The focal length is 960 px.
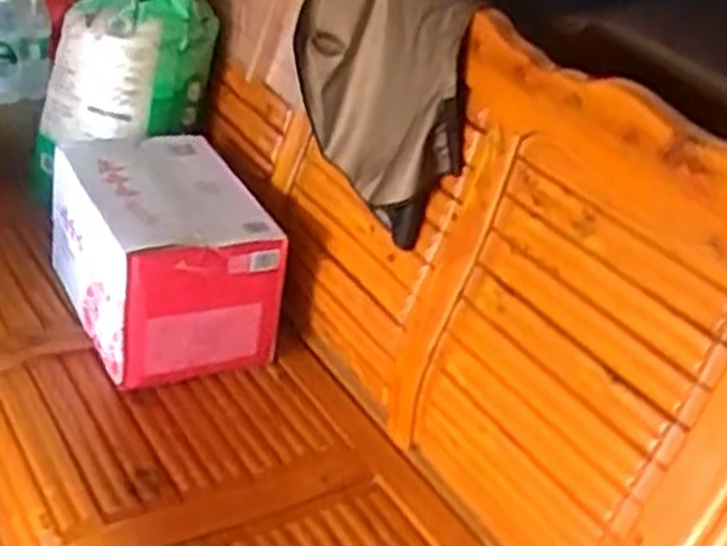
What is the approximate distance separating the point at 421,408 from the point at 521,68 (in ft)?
1.691

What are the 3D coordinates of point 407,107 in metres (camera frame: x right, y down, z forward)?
(0.068, -0.257, 1.474)

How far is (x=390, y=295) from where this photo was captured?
150.7 centimetres

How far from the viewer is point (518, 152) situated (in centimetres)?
124.6

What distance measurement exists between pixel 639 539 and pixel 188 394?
2.396ft

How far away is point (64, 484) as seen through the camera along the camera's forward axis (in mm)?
1306

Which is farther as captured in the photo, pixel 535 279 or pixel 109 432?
pixel 109 432

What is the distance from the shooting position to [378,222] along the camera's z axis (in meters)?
1.429

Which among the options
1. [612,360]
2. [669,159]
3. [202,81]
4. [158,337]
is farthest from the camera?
[202,81]

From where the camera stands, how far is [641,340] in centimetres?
112.5

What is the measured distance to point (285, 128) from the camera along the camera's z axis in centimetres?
166.1

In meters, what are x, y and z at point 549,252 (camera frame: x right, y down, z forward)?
(0.240, -0.026, 1.227)

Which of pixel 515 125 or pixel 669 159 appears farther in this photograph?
pixel 515 125

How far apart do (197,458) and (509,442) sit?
0.453 metres

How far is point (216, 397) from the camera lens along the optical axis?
151.4 centimetres

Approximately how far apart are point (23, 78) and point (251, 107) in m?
0.443

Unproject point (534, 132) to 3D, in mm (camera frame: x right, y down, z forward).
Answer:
(221, -181, 1222)

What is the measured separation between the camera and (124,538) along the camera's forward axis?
124.6cm

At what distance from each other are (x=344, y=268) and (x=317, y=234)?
73 mm

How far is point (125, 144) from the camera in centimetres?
164.5

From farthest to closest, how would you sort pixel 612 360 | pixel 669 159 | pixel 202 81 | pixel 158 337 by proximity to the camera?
pixel 202 81 → pixel 158 337 → pixel 612 360 → pixel 669 159

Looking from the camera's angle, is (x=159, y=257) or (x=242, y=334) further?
(x=242, y=334)

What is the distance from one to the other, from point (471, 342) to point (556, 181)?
0.266m
